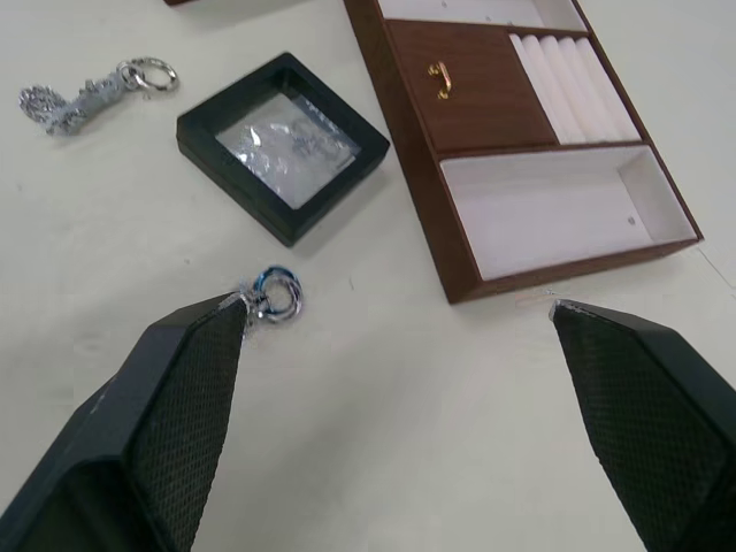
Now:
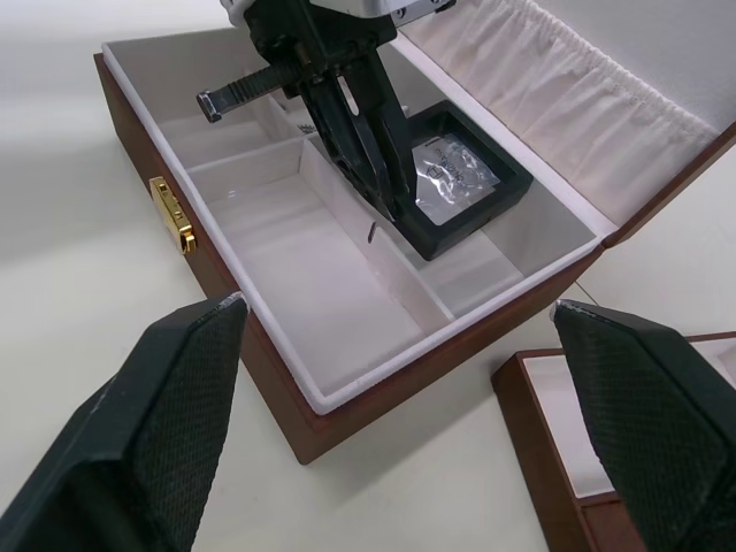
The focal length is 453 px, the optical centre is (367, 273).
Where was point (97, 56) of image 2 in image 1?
out of view
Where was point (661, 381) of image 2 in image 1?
on the gripper
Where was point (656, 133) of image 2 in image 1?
out of view
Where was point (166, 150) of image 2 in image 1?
out of view
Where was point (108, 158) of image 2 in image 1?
out of view
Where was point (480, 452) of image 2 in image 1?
[331, 24]
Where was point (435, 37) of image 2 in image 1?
out of view
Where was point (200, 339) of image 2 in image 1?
on the gripper
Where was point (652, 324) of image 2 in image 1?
on the gripper
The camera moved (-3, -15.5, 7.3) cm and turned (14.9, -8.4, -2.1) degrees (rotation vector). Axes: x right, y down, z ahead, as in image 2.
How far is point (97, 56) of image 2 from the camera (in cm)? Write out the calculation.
In image 1: out of view, so can't triangulate
Depth by eye ≈ 23.7 cm
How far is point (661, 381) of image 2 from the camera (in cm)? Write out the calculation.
In image 1: it moves with the camera, so can't triangulate
Depth by eye ≈ 6.7 cm
